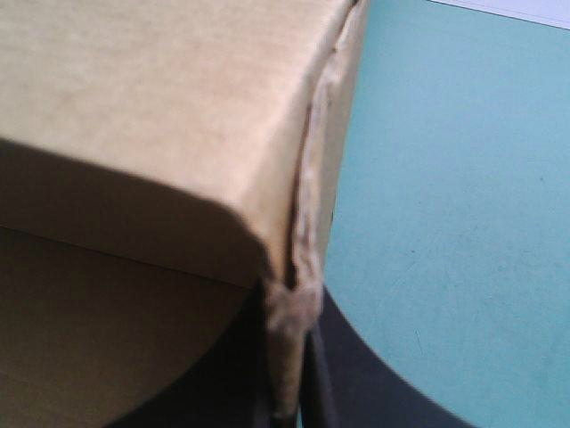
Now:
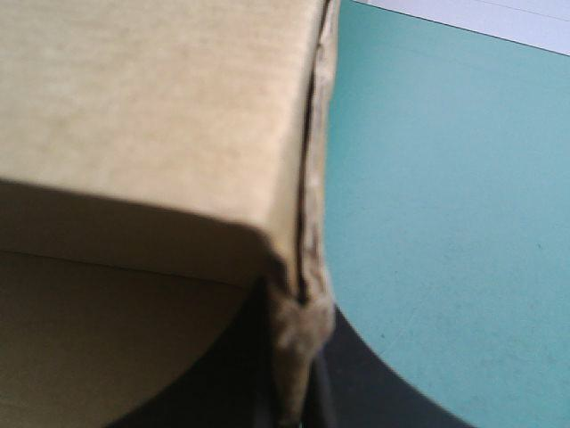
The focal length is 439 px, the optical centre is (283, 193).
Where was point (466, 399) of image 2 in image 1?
[496, 312]
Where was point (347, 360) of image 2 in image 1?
on the gripper
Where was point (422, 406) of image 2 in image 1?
on the gripper
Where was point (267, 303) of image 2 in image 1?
on the gripper
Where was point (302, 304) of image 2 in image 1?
on the gripper
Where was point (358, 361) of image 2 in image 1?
on the gripper
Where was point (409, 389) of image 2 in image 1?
on the gripper
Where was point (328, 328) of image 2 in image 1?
on the gripper
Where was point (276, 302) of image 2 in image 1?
on the gripper
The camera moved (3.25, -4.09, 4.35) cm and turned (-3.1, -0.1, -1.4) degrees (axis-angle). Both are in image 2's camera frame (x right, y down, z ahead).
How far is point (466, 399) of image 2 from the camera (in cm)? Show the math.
Same point in image 1: (496, 312)
Lens distortion: small
Without the rotation = (496, 312) rotated by (3.1, 0.1, 1.4) degrees = (491, 292)
Disparity in y = 292 - 399 = -107 px
Pixels from centre = 292 - 193 = 99 px
Depth = (focal length * move down - pixels from centre * move ahead) / disparity = (439 * (-4.09) - 99 * 4.35) / (-107) = (-1795.51 - 430.65) / (-107) = -2226.16 / (-107) = 20.8 cm
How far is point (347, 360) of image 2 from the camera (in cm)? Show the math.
Same point in image 1: it moves with the camera, so can't triangulate
Depth: about 7.9 cm
